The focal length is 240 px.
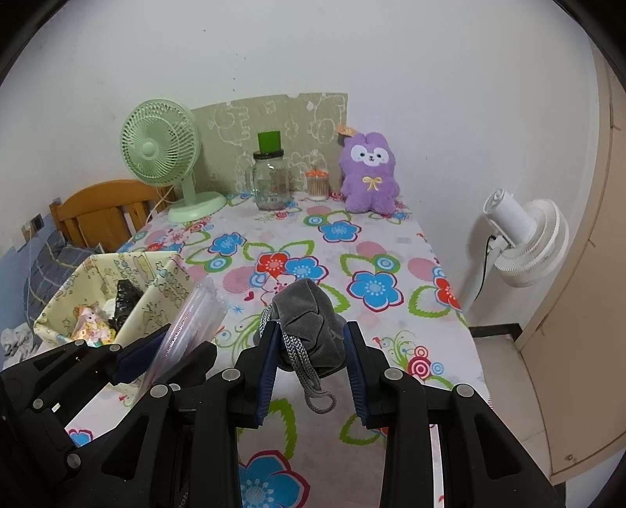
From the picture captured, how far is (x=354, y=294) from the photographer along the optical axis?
0.32 m

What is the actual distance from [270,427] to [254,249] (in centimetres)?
30.6

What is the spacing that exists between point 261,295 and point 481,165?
2.320 feet

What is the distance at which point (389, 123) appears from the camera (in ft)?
1.72

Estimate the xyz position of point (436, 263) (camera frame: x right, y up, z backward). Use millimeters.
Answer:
(215, 7, -375)

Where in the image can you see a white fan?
(524, 238)

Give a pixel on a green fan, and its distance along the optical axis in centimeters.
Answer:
(160, 152), 39.6 centimeters

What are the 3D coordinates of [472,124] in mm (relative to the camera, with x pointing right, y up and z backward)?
(453, 405, -473)

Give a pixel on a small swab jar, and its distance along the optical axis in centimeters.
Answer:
[317, 184], 56.6 centimeters

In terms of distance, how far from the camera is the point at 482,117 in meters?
0.45

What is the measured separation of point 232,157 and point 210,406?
0.69 m

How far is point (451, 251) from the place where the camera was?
73.0 centimetres

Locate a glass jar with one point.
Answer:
(272, 184)

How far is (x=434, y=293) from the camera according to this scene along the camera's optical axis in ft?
1.04

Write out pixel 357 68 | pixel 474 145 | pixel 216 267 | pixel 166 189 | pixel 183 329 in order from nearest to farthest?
pixel 183 329, pixel 216 267, pixel 357 68, pixel 474 145, pixel 166 189

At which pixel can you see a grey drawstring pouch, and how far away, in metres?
[309,317], 0.110 metres

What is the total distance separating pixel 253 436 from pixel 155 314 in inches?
5.82

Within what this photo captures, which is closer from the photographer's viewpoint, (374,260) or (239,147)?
(374,260)

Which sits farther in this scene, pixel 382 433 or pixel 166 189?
pixel 166 189

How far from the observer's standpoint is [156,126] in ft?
1.17

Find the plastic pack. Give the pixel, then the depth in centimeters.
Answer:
(191, 324), 11.8 centimeters

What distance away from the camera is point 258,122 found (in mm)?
554

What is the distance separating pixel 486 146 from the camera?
1.642 ft
